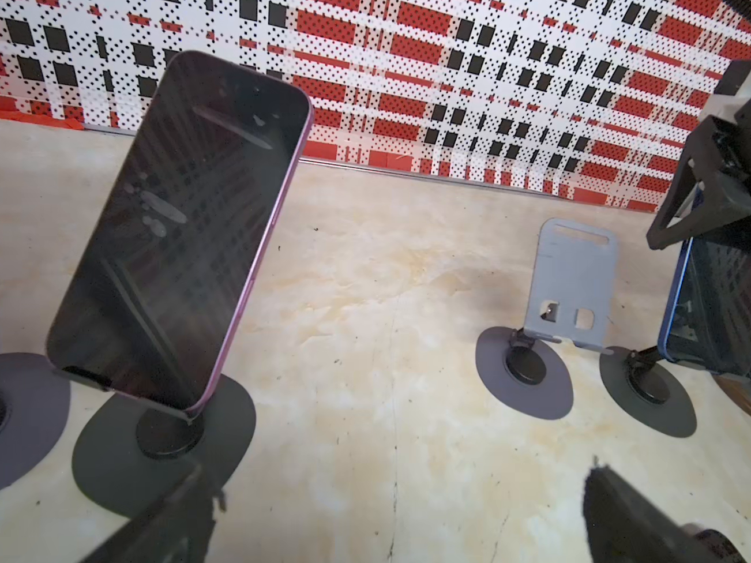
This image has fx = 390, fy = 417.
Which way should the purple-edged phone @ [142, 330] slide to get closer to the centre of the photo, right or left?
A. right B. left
A.

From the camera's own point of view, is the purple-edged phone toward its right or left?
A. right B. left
B.

